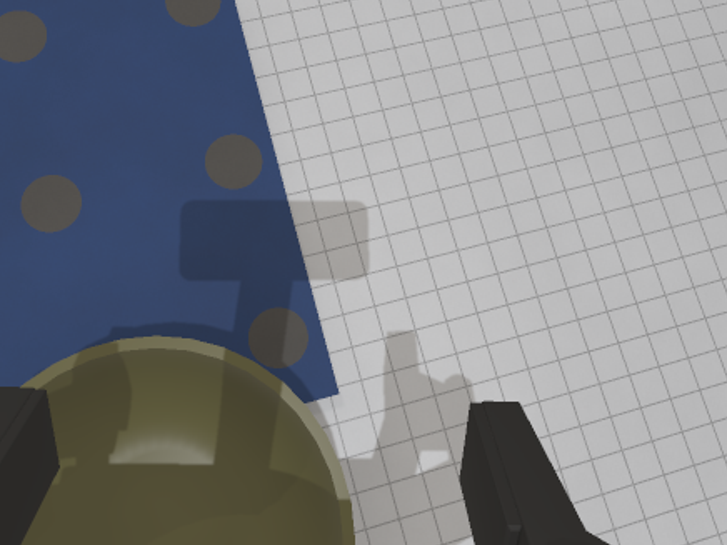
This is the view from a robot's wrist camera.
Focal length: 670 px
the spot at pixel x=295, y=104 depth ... 21.6 centimetres
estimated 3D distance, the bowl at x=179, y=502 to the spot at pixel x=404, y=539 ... 6.6 centimetres
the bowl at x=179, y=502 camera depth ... 18.7 centimetres
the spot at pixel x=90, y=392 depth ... 17.6 centimetres
